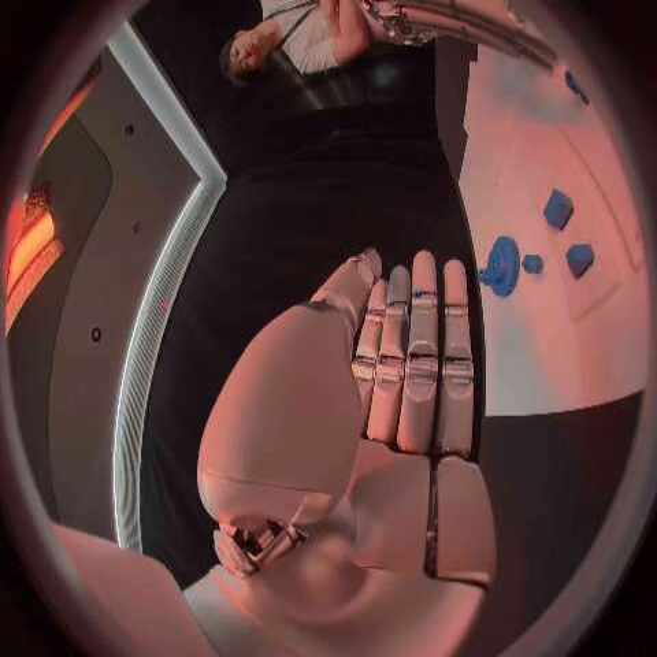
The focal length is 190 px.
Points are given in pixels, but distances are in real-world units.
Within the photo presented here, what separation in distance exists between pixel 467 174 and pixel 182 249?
1.565 m

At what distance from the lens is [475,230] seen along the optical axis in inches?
10.32

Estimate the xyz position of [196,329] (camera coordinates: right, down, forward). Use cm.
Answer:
(-74.5, 0.5, 87.0)

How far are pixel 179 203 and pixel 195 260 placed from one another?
1.338 feet

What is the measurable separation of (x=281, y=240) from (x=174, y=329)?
86.2 cm

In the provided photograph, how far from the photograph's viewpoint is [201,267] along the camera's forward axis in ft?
3.301

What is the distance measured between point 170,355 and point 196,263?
51.9cm

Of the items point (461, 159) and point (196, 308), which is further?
point (196, 308)

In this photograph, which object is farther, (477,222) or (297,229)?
(297,229)

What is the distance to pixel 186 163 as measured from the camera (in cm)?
94.0

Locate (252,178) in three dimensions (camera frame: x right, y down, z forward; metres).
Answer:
(-0.568, -0.862, 1.108)

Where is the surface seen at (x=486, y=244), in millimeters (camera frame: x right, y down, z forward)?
(247, -107, 224)

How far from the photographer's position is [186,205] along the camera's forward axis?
103.2 cm

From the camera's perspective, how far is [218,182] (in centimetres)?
116.2

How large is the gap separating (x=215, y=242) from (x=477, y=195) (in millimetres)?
1307

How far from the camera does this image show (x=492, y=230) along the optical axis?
0.200 meters

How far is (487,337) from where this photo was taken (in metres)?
0.234

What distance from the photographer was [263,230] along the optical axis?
88.2cm

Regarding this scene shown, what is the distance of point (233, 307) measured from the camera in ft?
2.654

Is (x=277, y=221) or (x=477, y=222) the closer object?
(x=477, y=222)

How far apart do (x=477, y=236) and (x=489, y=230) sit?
0.056 meters
